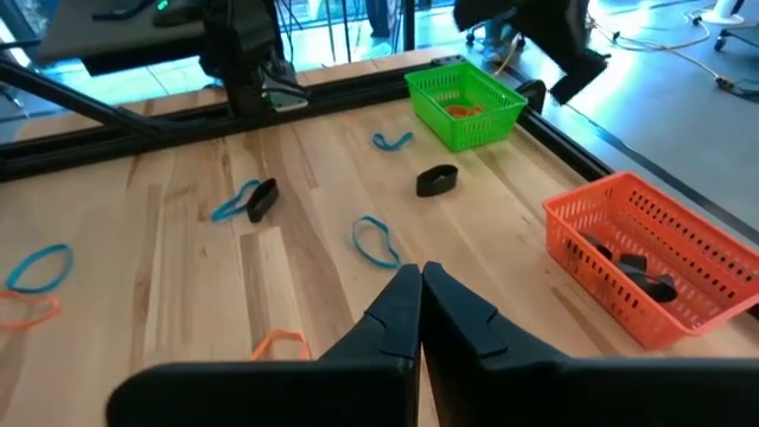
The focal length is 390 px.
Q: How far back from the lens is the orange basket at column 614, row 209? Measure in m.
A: It's roughly 0.398 meters from the lens.
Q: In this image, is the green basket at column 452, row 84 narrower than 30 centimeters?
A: yep
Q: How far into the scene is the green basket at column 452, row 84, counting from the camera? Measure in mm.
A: I'd say 604 millimeters.
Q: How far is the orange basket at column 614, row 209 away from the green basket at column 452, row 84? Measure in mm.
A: They're about 315 millimeters apart.
